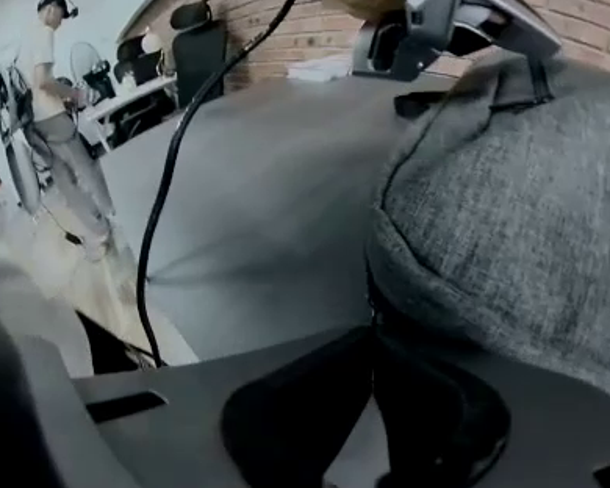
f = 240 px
Estimate the distance that separates the spot at <247, 260> and the spot at <238, 190>. Use inches.
=> 3.8 inches.
What is the direct line distance between the spot at <315, 205> and the spot at <254, 114>, in inches?
=> 11.6 inches.
Which of the spot at <302, 260> or the spot at <354, 39> is the shorter distance from the camera?
=> The spot at <302, 260>.
Out of the spot at <218, 180> and the spot at <254, 114>, which is closer in?
=> The spot at <218, 180>.
